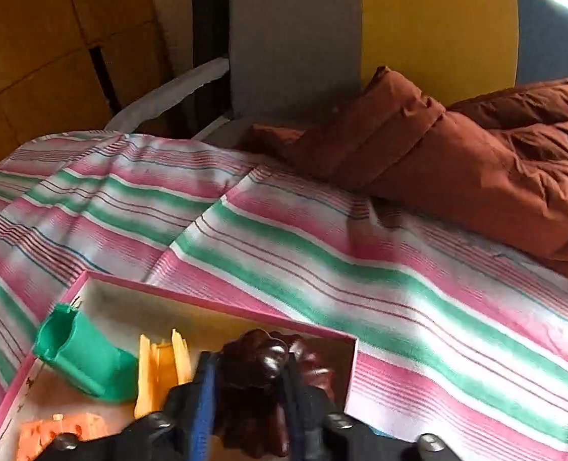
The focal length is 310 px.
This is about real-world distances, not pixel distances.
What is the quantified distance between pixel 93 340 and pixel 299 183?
0.22m

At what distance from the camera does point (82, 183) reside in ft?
1.12

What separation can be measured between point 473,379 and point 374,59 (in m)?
0.72

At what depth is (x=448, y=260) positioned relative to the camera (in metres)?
0.22

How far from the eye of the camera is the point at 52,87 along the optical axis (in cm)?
72.2

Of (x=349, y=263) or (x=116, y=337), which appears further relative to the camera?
(x=349, y=263)

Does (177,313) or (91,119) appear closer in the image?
(177,313)

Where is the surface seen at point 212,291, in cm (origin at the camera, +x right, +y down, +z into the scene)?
(-4.9, 4.2, 20.7)

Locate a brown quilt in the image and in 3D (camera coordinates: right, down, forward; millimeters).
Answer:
[499, 163], at (168, -58, 195)

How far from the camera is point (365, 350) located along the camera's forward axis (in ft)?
0.56

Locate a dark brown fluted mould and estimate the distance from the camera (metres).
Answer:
(265, 391), 0.107 metres

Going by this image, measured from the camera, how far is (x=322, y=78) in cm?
74.0

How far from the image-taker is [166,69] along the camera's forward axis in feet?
3.85

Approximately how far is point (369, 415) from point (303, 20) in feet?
2.72

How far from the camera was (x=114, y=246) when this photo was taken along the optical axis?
0.25 meters

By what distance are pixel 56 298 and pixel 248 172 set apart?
216 mm

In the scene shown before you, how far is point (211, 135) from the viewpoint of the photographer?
0.84 m

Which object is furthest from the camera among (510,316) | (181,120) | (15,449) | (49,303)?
(181,120)

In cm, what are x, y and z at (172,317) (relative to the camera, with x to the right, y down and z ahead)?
(-6.8, 5.2, 17.5)
